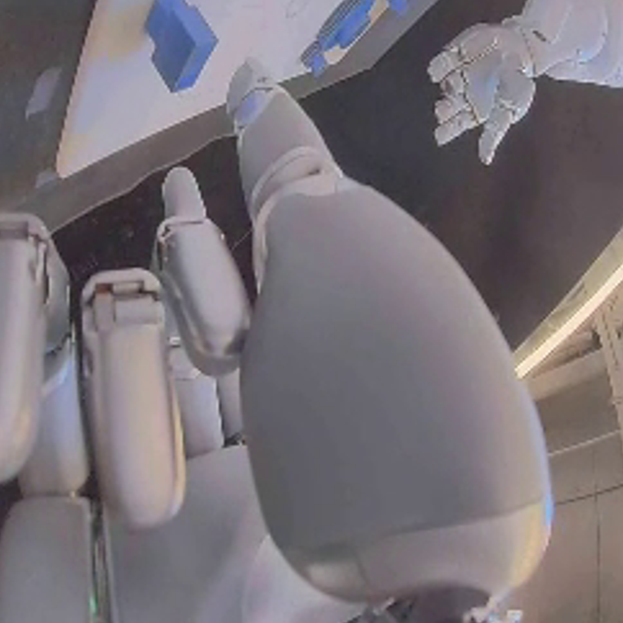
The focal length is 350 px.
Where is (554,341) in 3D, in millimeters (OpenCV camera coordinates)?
(1663, 220, 2088)

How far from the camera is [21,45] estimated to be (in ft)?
0.221

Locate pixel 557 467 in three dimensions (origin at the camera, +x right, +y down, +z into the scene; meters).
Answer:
(1.910, 1.038, 2.304)

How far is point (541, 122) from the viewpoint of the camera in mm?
975

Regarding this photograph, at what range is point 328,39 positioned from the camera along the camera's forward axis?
0.262 metres

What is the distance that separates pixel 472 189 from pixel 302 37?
1018mm

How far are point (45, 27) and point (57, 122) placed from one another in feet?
0.162

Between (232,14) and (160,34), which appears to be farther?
(232,14)

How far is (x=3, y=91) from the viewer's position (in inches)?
2.94

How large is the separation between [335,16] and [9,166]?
25.0 centimetres

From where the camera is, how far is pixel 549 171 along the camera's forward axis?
1.038 m

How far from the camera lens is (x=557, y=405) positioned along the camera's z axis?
8.109ft

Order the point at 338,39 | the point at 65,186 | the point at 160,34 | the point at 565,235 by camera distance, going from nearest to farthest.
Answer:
1. the point at 160,34
2. the point at 65,186
3. the point at 338,39
4. the point at 565,235

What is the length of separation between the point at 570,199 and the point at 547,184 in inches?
4.93

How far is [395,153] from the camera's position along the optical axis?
105.3cm

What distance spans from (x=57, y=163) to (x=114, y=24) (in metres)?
0.074

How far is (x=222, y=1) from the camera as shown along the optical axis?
0.126m

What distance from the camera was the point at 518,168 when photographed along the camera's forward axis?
1.046 metres

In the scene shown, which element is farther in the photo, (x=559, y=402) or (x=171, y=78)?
(x=559, y=402)

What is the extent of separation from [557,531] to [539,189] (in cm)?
234.7

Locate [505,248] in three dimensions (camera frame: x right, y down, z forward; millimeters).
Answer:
(710, -161, 1153)

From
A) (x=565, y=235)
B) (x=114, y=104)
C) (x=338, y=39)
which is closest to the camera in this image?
(x=114, y=104)

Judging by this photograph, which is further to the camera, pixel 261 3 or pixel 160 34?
pixel 261 3
